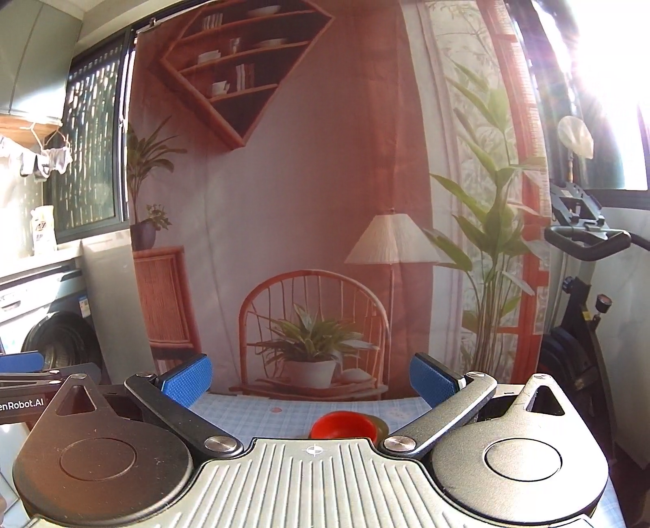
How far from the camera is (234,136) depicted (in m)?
0.715

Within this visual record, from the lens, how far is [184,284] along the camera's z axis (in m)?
0.817

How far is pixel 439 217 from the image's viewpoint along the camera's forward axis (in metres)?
0.706

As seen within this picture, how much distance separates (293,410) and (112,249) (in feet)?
3.869

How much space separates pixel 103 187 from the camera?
1433 millimetres

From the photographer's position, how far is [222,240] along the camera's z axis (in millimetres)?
781

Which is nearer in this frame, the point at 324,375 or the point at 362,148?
the point at 362,148

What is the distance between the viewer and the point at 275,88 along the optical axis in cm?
67.2

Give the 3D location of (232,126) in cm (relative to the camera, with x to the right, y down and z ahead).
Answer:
(-20.9, -41.6, 70.9)

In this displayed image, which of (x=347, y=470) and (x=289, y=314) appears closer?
(x=347, y=470)

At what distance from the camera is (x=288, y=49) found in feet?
2.093

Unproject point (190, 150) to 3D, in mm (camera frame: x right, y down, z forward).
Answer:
(-336, -367, 735)

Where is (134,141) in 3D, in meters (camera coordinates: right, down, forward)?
(-0.548, -0.439, 0.746)

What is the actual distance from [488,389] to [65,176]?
7.679ft

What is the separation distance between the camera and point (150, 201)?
30.57 inches

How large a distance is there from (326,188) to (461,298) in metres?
0.458

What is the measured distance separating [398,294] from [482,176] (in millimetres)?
390

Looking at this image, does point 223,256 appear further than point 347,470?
Yes

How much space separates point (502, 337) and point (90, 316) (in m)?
1.809

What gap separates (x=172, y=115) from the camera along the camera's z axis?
71.9 cm

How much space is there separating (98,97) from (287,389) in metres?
2.035
